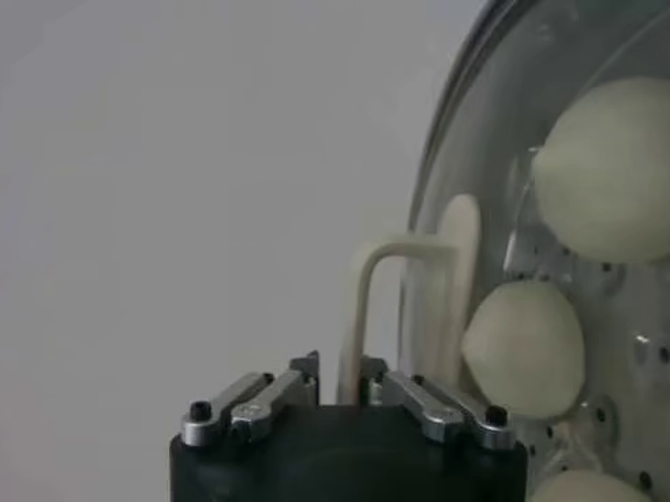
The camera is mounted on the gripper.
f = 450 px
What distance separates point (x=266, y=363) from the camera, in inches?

~20.6 inches

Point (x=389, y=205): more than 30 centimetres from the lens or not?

yes

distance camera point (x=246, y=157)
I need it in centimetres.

~51.3 centimetres

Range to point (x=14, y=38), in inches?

~19.4 inches

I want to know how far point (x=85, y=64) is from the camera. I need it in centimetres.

~49.5 centimetres

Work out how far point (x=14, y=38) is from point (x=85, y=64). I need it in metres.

~0.086 metres

